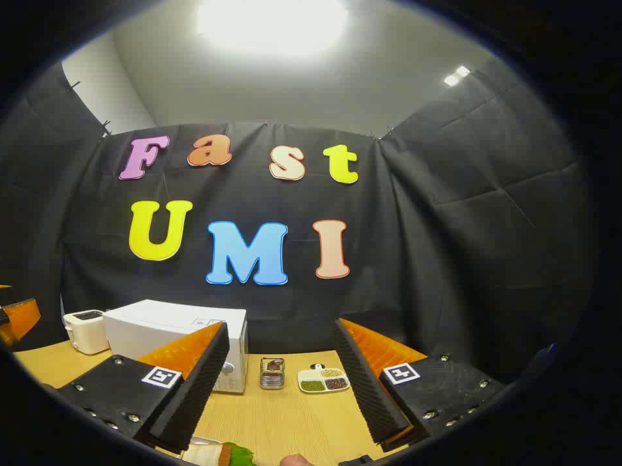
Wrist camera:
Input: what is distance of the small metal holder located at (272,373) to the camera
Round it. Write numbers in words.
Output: forty-eight centimetres
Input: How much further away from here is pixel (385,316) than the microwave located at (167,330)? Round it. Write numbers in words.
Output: fifty-two centimetres
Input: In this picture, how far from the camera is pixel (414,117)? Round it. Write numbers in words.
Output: eighty-seven centimetres
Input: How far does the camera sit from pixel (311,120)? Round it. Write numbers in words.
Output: two hundred twenty-three centimetres
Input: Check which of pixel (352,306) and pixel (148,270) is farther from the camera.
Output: pixel (352,306)
